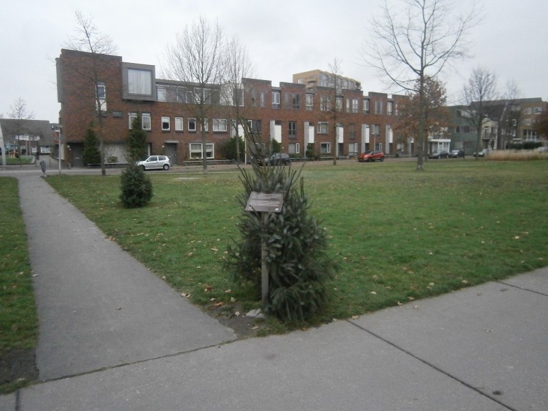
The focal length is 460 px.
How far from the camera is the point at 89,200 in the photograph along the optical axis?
622 inches

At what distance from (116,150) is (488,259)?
4884 centimetres

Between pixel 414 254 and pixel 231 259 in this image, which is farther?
pixel 414 254

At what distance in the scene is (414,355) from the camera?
165 inches

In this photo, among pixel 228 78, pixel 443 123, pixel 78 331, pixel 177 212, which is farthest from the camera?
pixel 443 123

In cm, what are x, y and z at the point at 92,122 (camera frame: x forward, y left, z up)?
(4712, 1873, 860)

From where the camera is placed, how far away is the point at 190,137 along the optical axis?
56.0m

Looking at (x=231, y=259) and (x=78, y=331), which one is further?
(x=231, y=259)

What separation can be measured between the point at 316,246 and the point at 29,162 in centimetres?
6327

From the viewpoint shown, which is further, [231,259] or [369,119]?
[369,119]

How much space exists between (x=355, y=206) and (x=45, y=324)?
32.1ft

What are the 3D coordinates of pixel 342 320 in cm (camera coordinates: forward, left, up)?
(504, -75, -127)

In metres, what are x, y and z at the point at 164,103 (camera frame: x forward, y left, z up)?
(53.84, 12.91, 12.10)

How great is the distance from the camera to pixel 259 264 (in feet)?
17.6

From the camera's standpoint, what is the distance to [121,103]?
5088 centimetres

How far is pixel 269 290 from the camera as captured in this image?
522cm

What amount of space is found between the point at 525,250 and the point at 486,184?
1269 cm

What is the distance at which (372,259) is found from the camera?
7.39 m

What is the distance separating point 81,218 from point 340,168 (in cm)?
2989

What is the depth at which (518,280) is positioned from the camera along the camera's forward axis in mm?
6457

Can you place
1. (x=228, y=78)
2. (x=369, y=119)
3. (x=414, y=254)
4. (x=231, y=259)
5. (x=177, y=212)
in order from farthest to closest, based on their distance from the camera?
1. (x=369, y=119)
2. (x=228, y=78)
3. (x=177, y=212)
4. (x=414, y=254)
5. (x=231, y=259)

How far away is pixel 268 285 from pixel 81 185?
1997 centimetres

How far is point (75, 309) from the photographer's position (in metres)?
5.39
